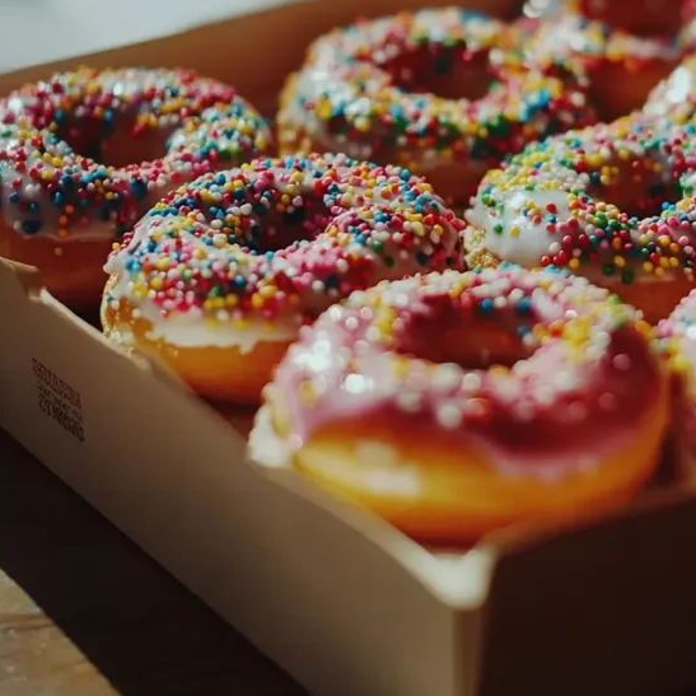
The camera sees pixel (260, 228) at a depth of 61.5 cm.
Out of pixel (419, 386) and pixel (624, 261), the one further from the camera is pixel (624, 261).
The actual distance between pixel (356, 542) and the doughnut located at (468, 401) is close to 4.9 cm.
